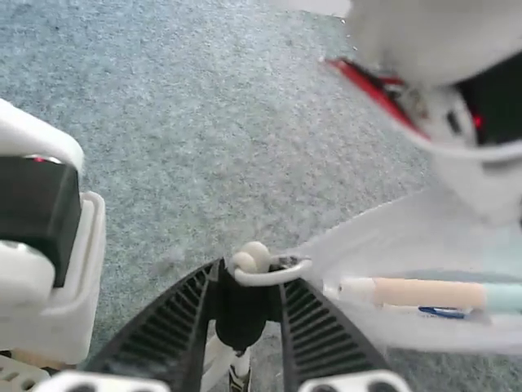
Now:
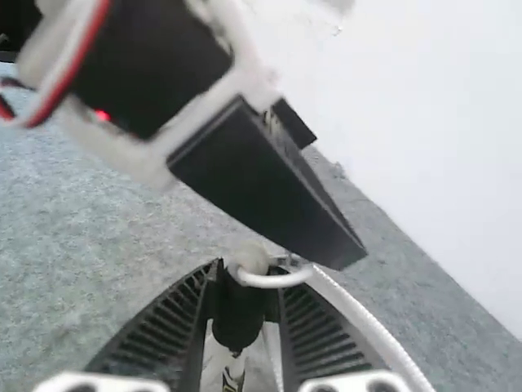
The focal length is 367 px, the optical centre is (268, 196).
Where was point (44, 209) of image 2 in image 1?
[154, 134]
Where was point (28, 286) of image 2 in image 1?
[137, 212]
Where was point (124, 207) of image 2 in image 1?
[230, 141]
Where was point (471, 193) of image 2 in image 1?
out of view
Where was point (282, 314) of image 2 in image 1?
on the gripper
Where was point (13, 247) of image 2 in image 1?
[125, 170]
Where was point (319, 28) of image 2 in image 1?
out of view
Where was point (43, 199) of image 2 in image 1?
[154, 124]
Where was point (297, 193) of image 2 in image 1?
moved
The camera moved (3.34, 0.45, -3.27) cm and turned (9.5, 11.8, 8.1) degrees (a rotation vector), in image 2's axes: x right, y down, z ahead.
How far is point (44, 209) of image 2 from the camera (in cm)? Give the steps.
Same point in image 1: (154, 134)
Lens distortion: small
Without the rotation = (154, 134) rotated by (-9.5, -11.8, -8.1) degrees = (62, 216)
Shift in x = 62 - 44 = 18 px
Pixels from centre = 62 - 268 = -206 px
Depth = (focal length × move right - pixels from centre × move ahead) / shift = (367 × 3.34 - (-206) × (-3.27)) / 18 = (1225.78 - 673.62) / 18 = 552.16 / 18 = 30.7 cm
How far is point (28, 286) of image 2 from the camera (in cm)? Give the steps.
Same point in image 1: (137, 212)
Lens distortion: small
Without the rotation = (137, 212) rotated by (-9.5, -11.8, -8.1) degrees = (47, 306)
Shift in y = 306 - 286 = 20 px
Pixels from centre = 306 - 196 = 110 px
Depth = (focal length × move down - pixels from centre × move ahead) / shift = (367 × 0.45 - 110 × (-3.27)) / 20 = (165.15 - (-359.7)) / 20 = 524.85 / 20 = 26.2 cm
